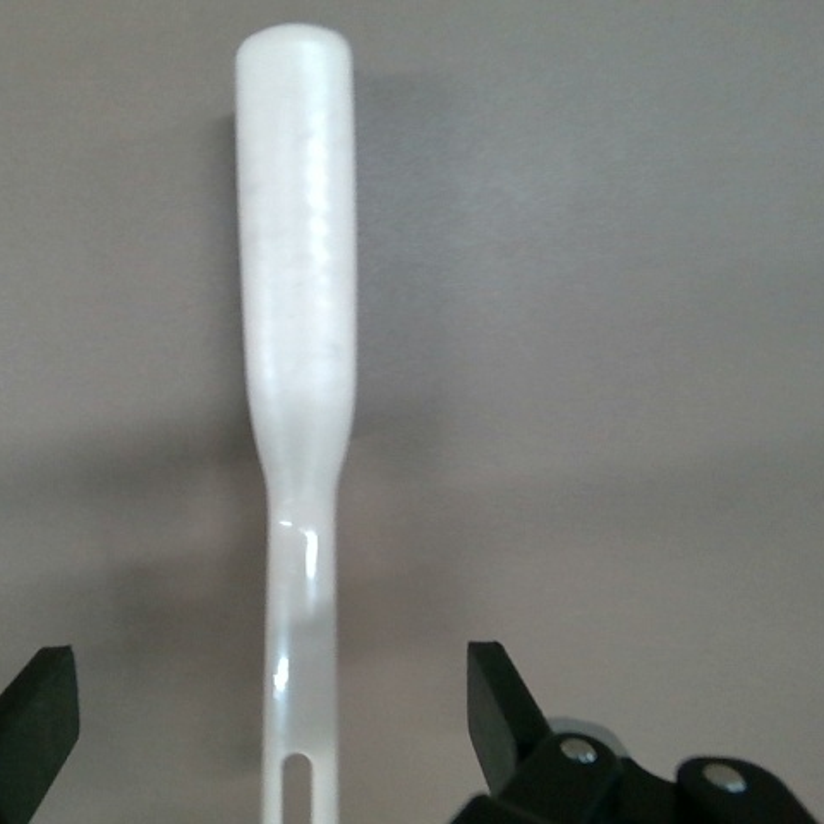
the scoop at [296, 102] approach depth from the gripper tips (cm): 5.0
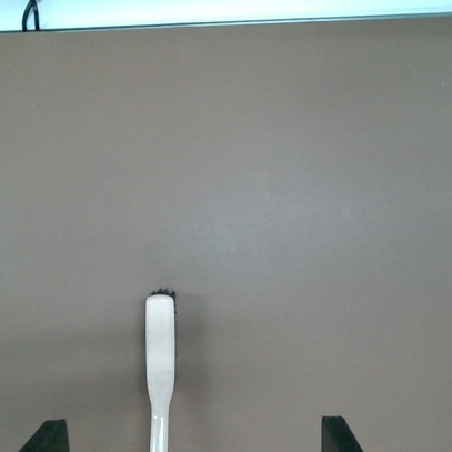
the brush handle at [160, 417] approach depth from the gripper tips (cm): 39.9
